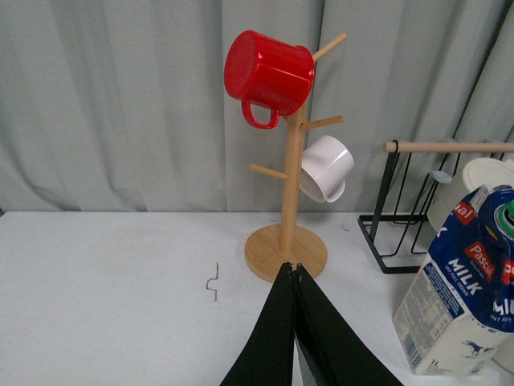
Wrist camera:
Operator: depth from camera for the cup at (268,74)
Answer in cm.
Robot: about 30.1 cm
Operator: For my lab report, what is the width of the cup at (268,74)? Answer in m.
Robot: about 0.090 m
